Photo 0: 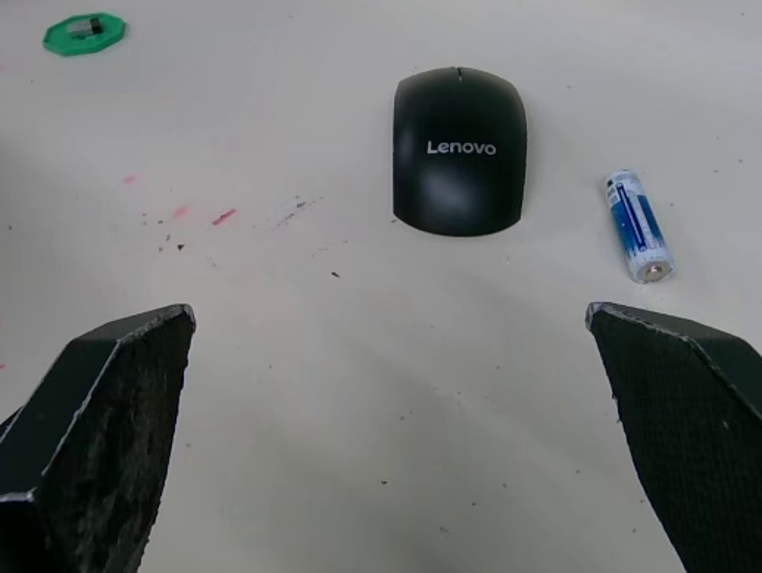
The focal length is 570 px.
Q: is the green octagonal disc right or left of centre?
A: left
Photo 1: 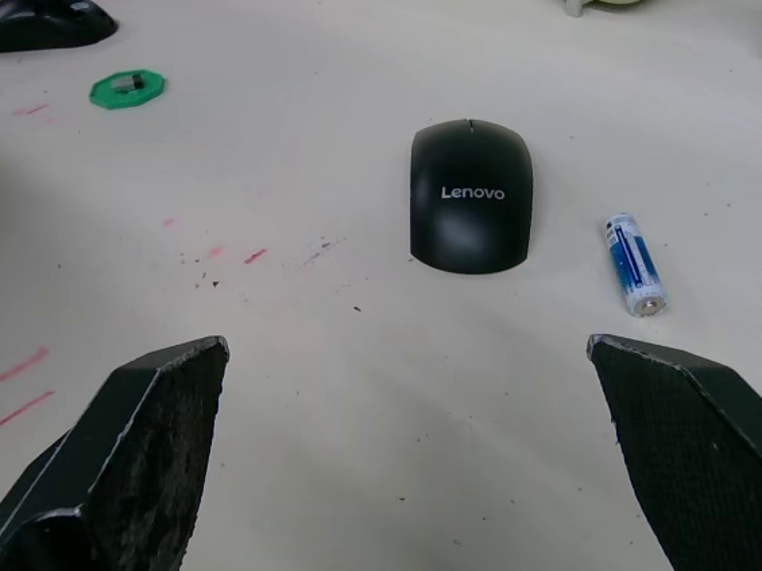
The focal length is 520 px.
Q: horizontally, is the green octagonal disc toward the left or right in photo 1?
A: left
